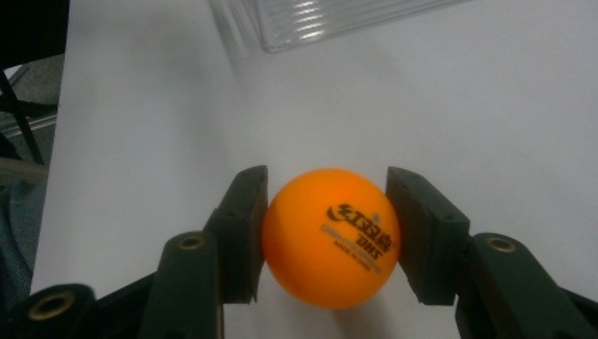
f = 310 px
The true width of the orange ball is 3.1 centimetres.
